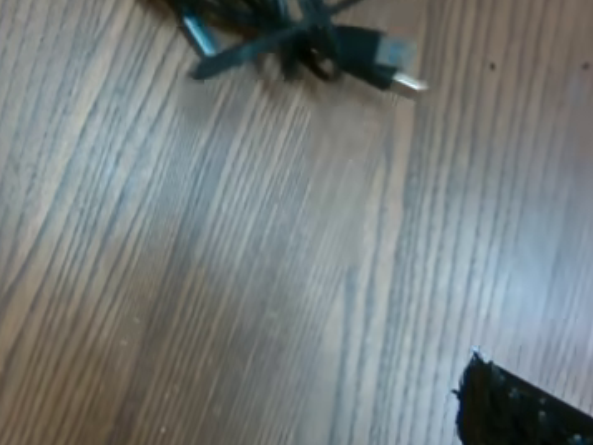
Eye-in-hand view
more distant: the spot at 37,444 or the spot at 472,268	the spot at 472,268
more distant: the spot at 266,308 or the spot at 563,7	the spot at 563,7
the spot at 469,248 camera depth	0.310m
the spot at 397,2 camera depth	0.302m
